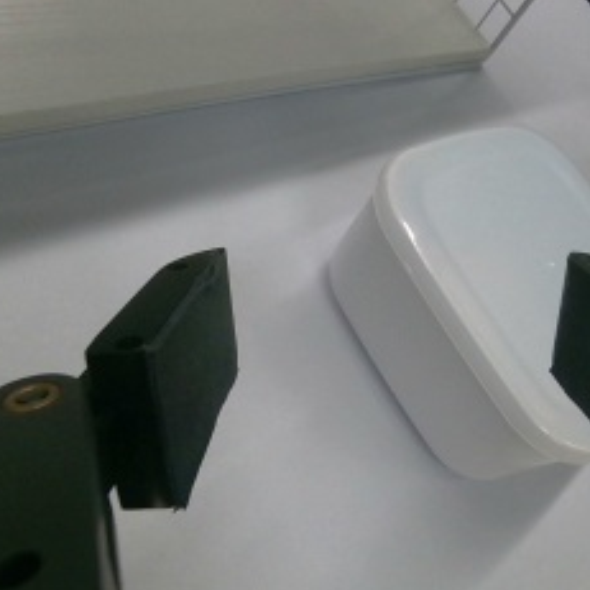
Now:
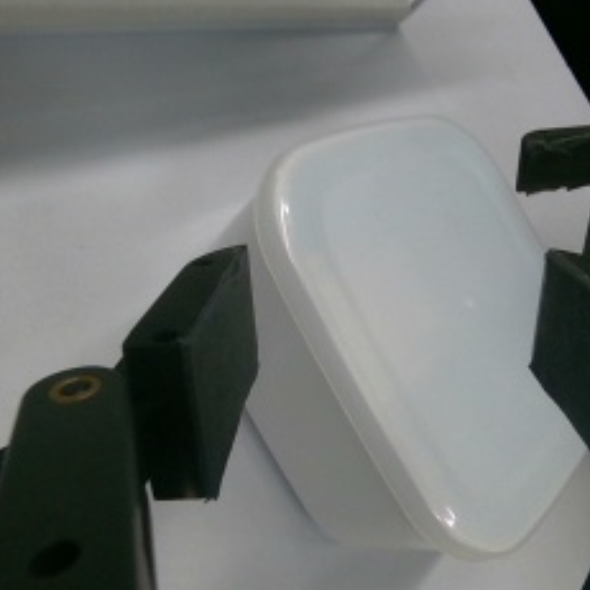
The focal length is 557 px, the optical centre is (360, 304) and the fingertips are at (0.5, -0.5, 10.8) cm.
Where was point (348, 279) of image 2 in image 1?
[450, 246]
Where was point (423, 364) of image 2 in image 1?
[517, 312]
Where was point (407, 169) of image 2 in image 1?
[492, 166]
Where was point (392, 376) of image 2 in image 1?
[491, 319]
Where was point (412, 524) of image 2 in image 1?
[528, 443]
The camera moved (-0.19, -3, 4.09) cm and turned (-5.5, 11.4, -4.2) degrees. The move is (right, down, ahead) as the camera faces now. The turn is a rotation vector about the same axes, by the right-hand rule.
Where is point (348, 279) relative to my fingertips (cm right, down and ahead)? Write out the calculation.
Match in image 1: (450, 246)
Lens distortion: small
With the camera's turn undone = (450, 246) rotated by (5.5, -11.4, 4.2) degrees = (345, 195)
Parallax in y = 195 - 279 = -84 px
Pixels from centre = 195 - 304 = -109 px
Depth = (focal length * move down - pixels from centre * move ahead) / parallax = (557 * (-3) - (-109) * 4.09) / (-84) = (-1671 - (-445.81)) / (-84) = -1225.19 / (-84) = 14.6 cm
Right of the camera = (x - centre x) * depth / focal length = (348 - 360) * 14.6 / 557 = -0.3 cm
Down from the camera = (y - centre y) * depth / focal length = (279 - 304) * 14.6 / 557 = -0.7 cm
From the fingertips = (right, down, depth) - fingertips = (-0.3, -0.7, 14.6) - (0.5, -0.5, 10.8) = (-0.8, -0.2, 3.8) cm
If I closed now, would that point be between the fingertips? no
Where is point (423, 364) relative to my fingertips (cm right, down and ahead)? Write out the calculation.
Match in image 1: (517, 312)
Lens distortion: small
With the camera's turn undone = (517, 312) rotated by (5.5, -11.4, 4.2) degrees = (403, 266)
Parallax in y = 266 - 364 = -98 px
Pixels from centre = 266 - 304 = -38 px
Depth = (focal length * move down - pixels from centre * move ahead) / parallax = (557 * (-3) - (-38) * 4.09) / (-98) = (-1671 - (-155.42)) / (-98) = -1515.58 / (-98) = 15.5 cm
Right of the camera = (x - centre x) * depth / focal length = (423 - 360) * 15.5 / 557 = 1.8 cm
Down from the camera = (y - centre y) * depth / focal length = (364 - 304) * 15.5 / 557 = 1.7 cm
From the fingertips = (right, down, depth) - fingertips = (1.8, 1.7, 15.5) - (0.5, -0.5, 10.8) = (1.3, 2.2, 4.7) cm
If I closed now, would that point be between the fingertips? no
